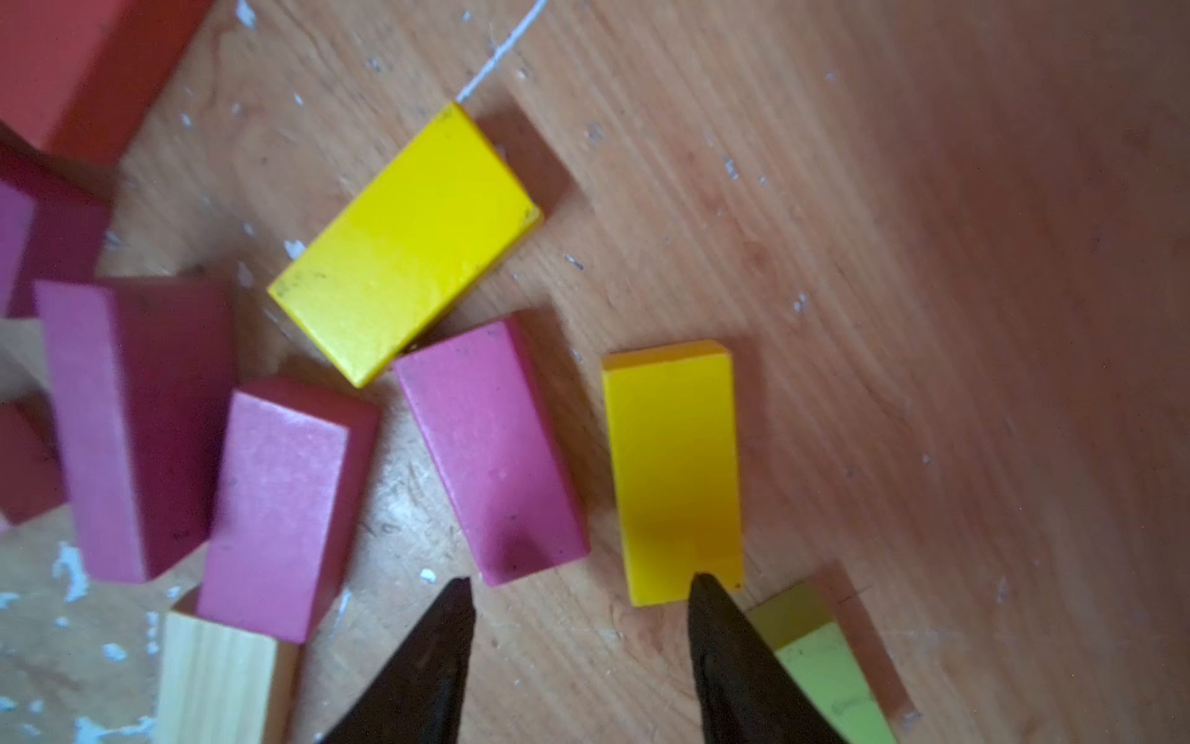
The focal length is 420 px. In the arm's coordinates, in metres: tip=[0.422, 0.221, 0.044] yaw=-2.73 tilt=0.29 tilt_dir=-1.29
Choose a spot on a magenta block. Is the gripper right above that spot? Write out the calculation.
Magenta block: at (489, 444)
Where the gripper would land: (584, 567)
Offset right in the picture ≈ -0.024 m
Offset up in the picture ≈ 0.031 m
Picture right, in the arm's axes = (cos(yaw), sin(yaw)) = (cos(-2.73), sin(-2.73)) = (-0.916, -0.400)
Picture up, in the arm's axes = (-sin(yaw), cos(yaw)) = (0.400, -0.916)
Move = offset right · picture right + offset up · picture up = -0.024 · (-0.916, -0.400) + 0.031 · (0.400, -0.916) = (0.034, -0.019) m
New position = tip + move = (0.422, 0.221) + (0.034, -0.019) = (0.456, 0.202) m
Length of the move = √(0.034² + (-0.019)²) = 0.039 m
Lined up (within 0.02 m)? 0.039 ≥ 0.02, so no
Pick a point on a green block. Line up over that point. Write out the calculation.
Green block: at (831, 670)
Where the gripper would land: (584, 567)
Offset right in the picture ≈ 0.068 m
Offset up in the picture ≈ -0.031 m
Picture right, in the arm's axes = (cos(yaw), sin(yaw)) = (cos(-2.73), sin(-2.73)) = (-0.916, -0.400)
Picture up, in the arm's axes = (-sin(yaw), cos(yaw)) = (0.400, -0.916)
Move = offset right · picture right + offset up · picture up = 0.068 · (-0.916, -0.400) + (-0.031) · (0.400, -0.916) = (-0.075, 0.001) m
New position = tip + move = (0.422, 0.221) + (-0.075, 0.001) = (0.347, 0.222) m
Length of the move = √((-0.075)² + 0.001²) = 0.075 m
Lined up to begin with (within 0.02 m)? 0.075 ≥ 0.02, so no
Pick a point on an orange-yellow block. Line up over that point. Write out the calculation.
Orange-yellow block: at (674, 469)
Where the gripper would land: (584, 567)
Offset right in the picture ≈ 0.022 m
Offset up in the picture ≈ 0.024 m
Picture right, in the arm's axes = (cos(yaw), sin(yaw)) = (cos(-2.73), sin(-2.73)) = (-0.916, -0.400)
Picture up, in the arm's axes = (-sin(yaw), cos(yaw)) = (0.400, -0.916)
Move = offset right · picture right + offset up · picture up = 0.022 · (-0.916, -0.400) + 0.024 · (0.400, -0.916) = (-0.011, -0.031) m
New position = tip + move = (0.422, 0.221) + (-0.011, -0.031) = (0.411, 0.190) m
Length of the move = √((-0.011)² + (-0.031)²) = 0.033 m
Lined up to begin with (within 0.02 m)? 0.033 ≥ 0.02, so no
